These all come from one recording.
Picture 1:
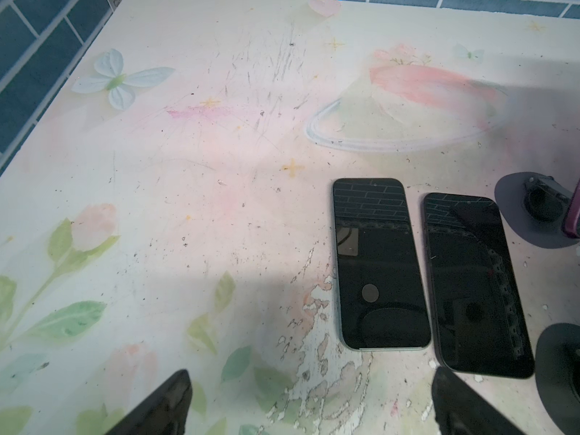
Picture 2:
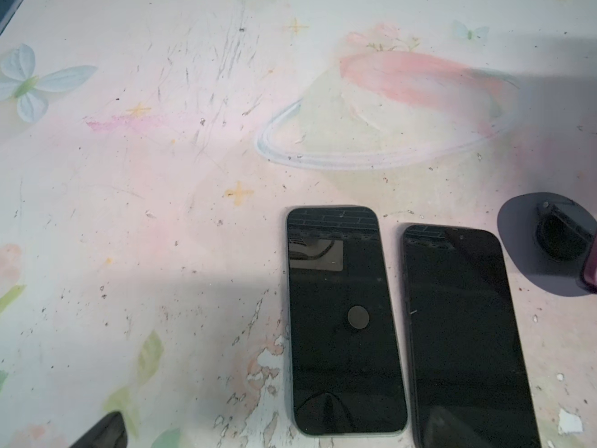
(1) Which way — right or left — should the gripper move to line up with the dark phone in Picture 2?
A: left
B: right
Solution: B: right
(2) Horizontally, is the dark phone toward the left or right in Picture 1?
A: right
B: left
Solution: A: right
